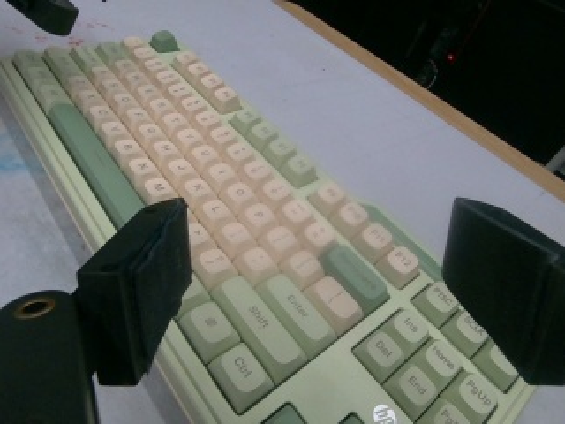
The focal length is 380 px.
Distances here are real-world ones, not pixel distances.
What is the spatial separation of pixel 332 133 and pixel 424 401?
9.79 inches

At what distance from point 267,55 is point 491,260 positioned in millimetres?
408

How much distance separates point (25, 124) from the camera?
23.7 centimetres

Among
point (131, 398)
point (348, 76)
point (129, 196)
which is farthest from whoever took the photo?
point (348, 76)

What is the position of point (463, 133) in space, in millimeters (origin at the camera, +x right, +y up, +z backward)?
(214, 93, -448)

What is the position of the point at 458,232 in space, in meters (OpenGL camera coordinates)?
(0.044, -0.005, -0.096)

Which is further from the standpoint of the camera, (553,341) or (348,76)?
(348,76)

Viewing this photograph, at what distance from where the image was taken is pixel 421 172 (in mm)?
344

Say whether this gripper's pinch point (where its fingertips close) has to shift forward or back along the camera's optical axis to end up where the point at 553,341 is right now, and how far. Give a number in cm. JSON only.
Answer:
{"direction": "back", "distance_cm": 4.1}

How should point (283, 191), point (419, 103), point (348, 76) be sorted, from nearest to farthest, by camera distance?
point (283, 191), point (348, 76), point (419, 103)

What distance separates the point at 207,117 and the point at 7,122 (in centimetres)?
13.4

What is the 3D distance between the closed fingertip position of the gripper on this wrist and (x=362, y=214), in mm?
112

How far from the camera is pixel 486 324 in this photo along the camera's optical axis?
0.282 feet

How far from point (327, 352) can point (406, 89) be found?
0.438 m

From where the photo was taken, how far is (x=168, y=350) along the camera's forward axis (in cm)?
15.7

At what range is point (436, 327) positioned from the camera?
0.188m

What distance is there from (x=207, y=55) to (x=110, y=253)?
374 millimetres

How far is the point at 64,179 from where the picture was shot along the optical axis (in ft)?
0.689

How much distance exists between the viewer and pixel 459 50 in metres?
1.809

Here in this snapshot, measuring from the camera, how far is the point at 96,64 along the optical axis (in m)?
0.279

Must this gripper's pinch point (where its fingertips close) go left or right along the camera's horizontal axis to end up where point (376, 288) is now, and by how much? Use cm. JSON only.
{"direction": "right", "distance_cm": 3.6}

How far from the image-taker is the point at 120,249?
7.4 centimetres

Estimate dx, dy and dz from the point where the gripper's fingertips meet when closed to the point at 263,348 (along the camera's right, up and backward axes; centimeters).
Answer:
(-1.8, -4.8, -4.6)

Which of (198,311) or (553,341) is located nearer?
(553,341)

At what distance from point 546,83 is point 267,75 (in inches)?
59.74

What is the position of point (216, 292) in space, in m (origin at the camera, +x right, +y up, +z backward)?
(-0.030, -0.036, -0.174)

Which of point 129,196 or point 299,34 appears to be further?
point 299,34
